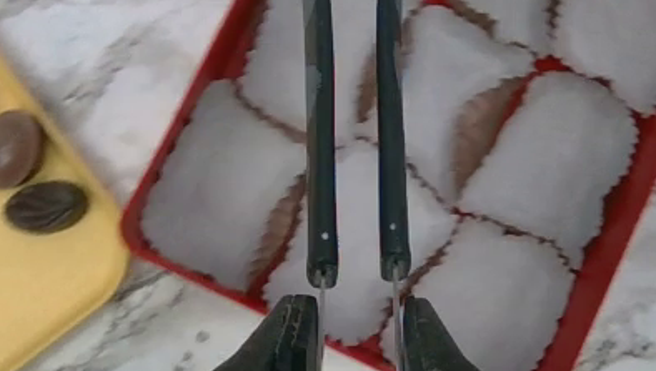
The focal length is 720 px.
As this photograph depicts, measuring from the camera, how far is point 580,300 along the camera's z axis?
32.2 centimetres

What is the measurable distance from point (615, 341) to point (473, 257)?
0.091 metres

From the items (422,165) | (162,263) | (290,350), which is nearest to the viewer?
(290,350)

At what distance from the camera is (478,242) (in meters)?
0.347

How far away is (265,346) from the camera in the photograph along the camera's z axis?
0.112 meters

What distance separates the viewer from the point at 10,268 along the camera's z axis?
13.72 inches

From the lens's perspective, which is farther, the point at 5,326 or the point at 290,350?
the point at 5,326

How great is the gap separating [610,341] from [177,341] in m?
0.220

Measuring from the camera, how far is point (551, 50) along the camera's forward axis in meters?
0.345

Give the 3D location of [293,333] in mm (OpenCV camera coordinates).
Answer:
(-5, 25, 120)

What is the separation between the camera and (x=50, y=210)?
0.337 m

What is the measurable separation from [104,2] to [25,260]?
0.128 metres

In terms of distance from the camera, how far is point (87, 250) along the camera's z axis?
35.0cm

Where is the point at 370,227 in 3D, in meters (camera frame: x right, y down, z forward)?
(0.022, 0.021, 0.356)

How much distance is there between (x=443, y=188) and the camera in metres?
0.345

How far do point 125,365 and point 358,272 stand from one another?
0.395ft

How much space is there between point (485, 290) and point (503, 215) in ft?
0.131

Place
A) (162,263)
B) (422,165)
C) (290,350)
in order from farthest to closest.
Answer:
(422,165) → (162,263) → (290,350)

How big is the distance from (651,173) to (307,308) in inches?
9.15

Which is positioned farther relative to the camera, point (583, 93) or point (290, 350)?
point (583, 93)

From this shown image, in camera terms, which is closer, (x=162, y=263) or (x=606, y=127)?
(x=162, y=263)

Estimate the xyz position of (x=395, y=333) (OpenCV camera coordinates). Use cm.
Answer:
(3.3, 7.2, 34.5)

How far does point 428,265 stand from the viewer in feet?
1.117
